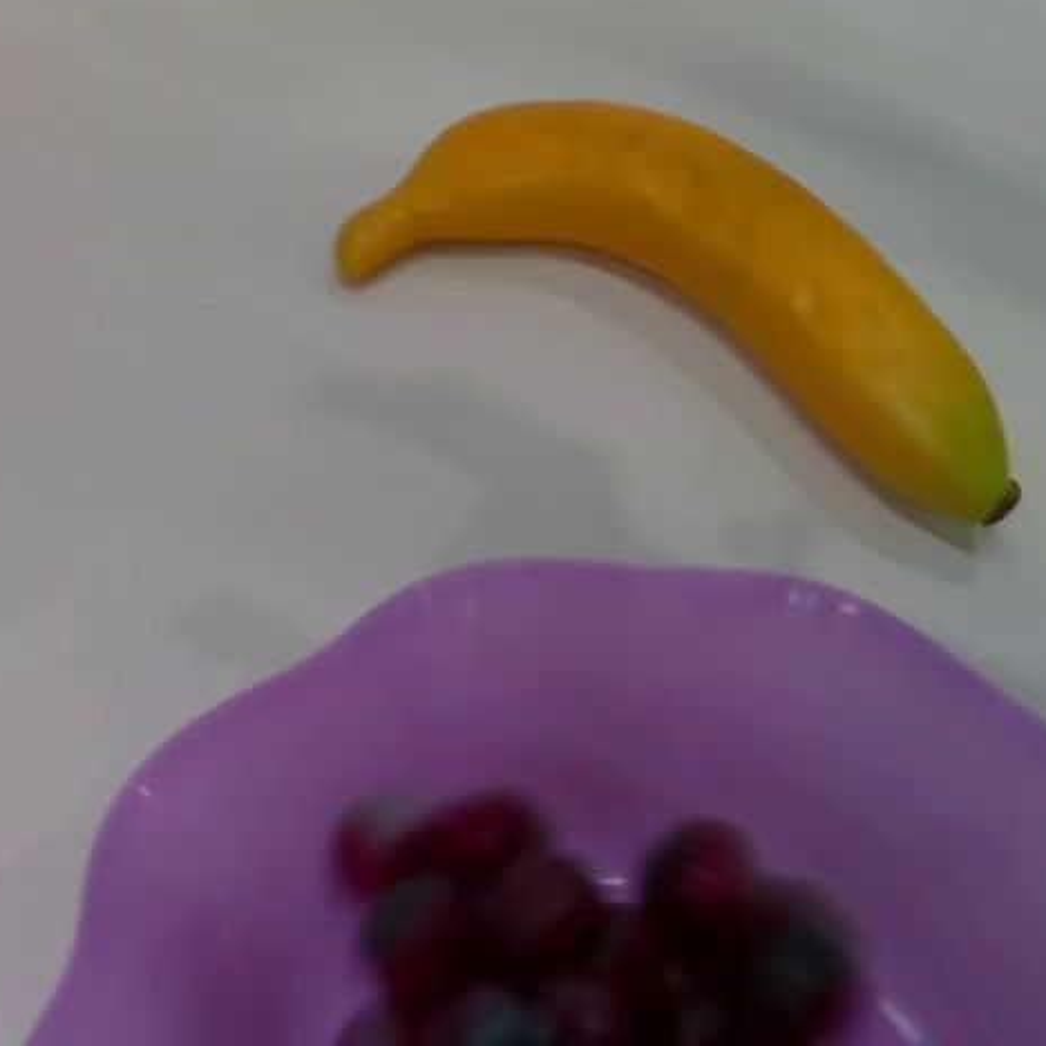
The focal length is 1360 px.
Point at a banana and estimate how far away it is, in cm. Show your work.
Position in the image: (644, 186)
Edges: (418, 162), (984, 384)
Apparent size = sqrt((984 - 418)^2 + (384 - 162)^2) = 608 px
Physical size: about 16.1 cm
Distance from the camera = focal length * physical size / apparent size = 1360 * 16.1 / 608 = 36.0 cm
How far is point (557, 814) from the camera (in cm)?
28.0
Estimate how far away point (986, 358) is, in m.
0.373
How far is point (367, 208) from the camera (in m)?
0.381
